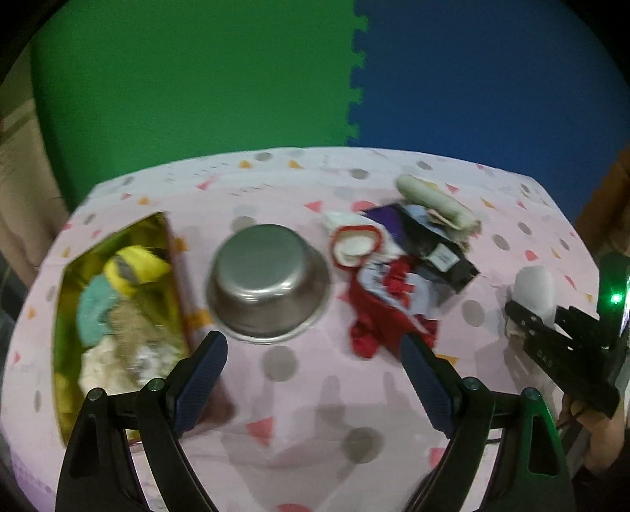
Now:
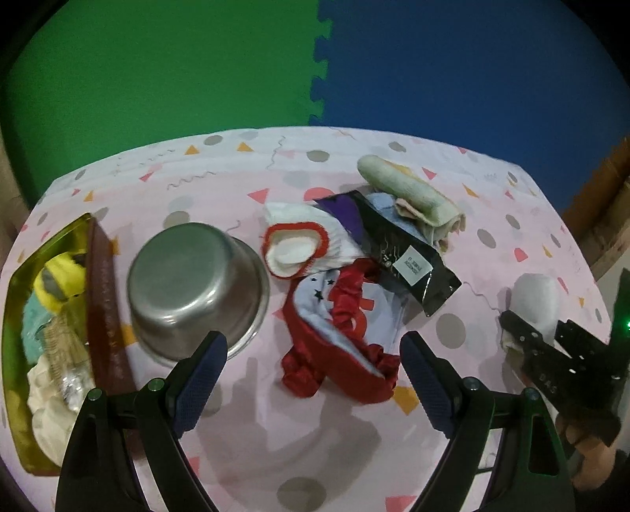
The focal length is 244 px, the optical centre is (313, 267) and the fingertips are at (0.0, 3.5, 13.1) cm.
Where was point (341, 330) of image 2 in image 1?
[395, 304]
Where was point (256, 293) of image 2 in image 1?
[322, 281]
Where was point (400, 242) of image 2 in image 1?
[432, 242]
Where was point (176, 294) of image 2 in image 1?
[260, 279]
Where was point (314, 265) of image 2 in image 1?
[371, 258]
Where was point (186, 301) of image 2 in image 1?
[269, 284]
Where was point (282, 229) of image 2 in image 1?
[346, 230]
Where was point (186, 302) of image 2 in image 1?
[268, 285]
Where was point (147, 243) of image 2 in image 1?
[229, 239]
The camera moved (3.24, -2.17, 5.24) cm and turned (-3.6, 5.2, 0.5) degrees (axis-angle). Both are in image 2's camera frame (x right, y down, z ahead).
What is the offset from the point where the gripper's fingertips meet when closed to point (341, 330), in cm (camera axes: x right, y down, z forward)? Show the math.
In image 1: (395, 304)
Lens distortion: small
With the camera's turn undone = (395, 304) rotated by (3.6, -5.2, -0.5) degrees = (371, 287)
Disparity in y = 287 − 330 = -43 px
Pixels from centre = 287 − 267 = 20 px
Depth = (focal length × move down − pixels from centre × move ahead) ÷ disparity = (244 × (-2.17) − 20 × 5.24) ÷ (-43) = (-529.48 − 104.8) ÷ (-43) = -634.28 ÷ (-43) = 14.8 cm
Right of the camera = (x − centre x) × depth ÷ focal length = (341 − 313) × 14.8 ÷ 244 = 1.7 cm
Down from the camera = (y − centre y) × depth ÷ focal length = (330 − 267) × 14.8 ÷ 244 = 3.8 cm
From the fingertips = (right, down, depth) − fingertips = (1.7, 3.8, 14.8) − (0.0, 3.5, 13.1) = (1.7, 0.3, 1.7) cm
Between the fingers? maybe
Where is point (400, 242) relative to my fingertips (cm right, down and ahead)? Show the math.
In image 1: (432, 242)
Lens distortion: too large to triangulate
Depth by eye ≈ 17.2 cm
Right of the camera ≈ 6.4 cm
Down from the camera ≈ -1.8 cm
From the fingertips = (right, down, depth) − fingertips = (6.4, -1.8, 17.2) − (0.0, 3.5, 13.1) = (6.4, -5.3, 4.1) cm
Between the fingers? no
